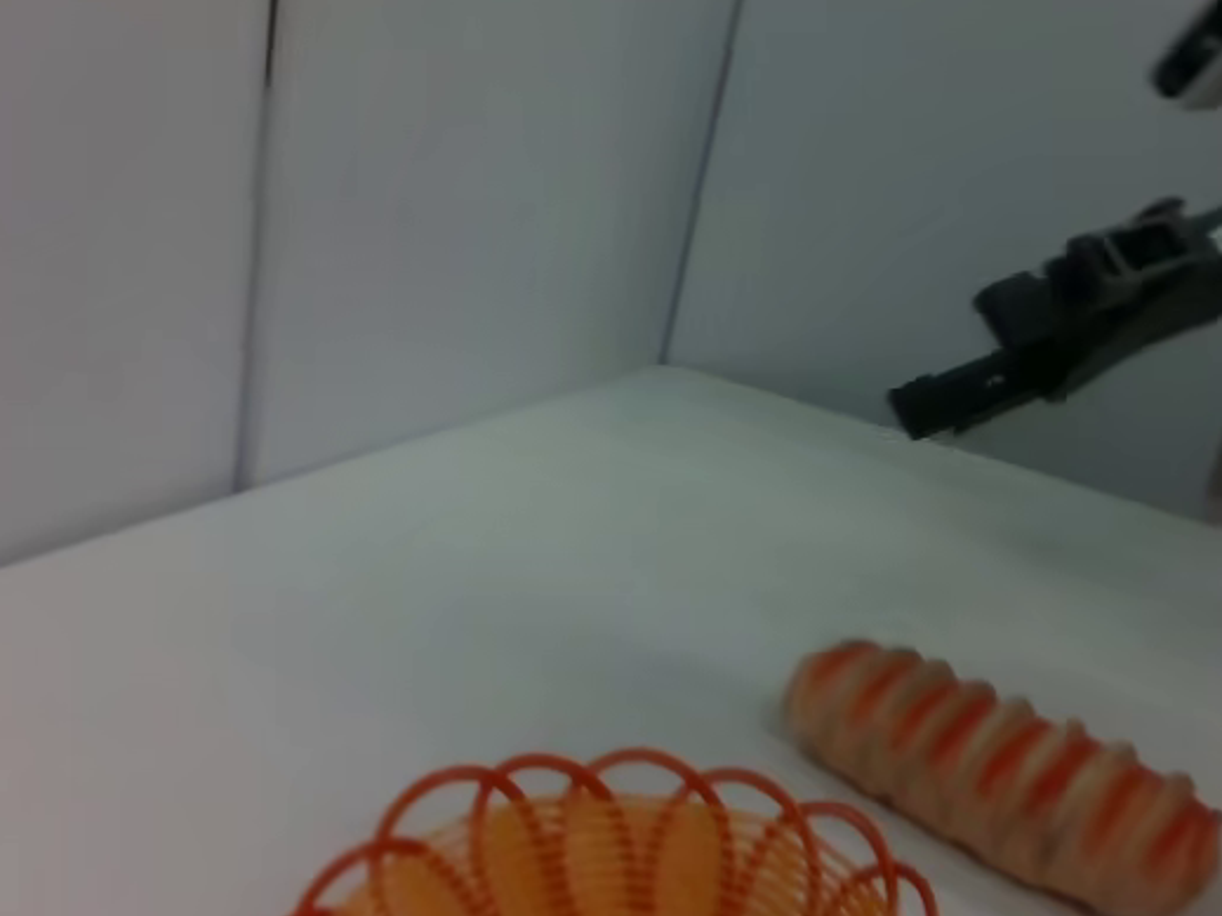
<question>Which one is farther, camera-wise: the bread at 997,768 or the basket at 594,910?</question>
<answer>Looks like the bread.</answer>
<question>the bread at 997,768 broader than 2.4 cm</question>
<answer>Yep.</answer>
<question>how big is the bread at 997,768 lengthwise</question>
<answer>Approximately 13.9 cm.</answer>
